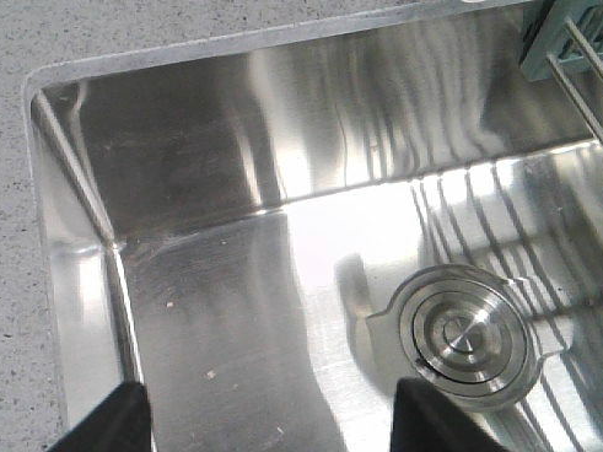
**Question:** How far must the arm move sideways so the gripper is aligned with the round steel drain at 466,334 in cm?
**Answer:** Right: 17.3 centimetres

**Question:** Tool tip moves 16 centimetres along its heading. Still short of the round steel drain at 466,334 afterwards? Return a boolean.
**Answer:** True

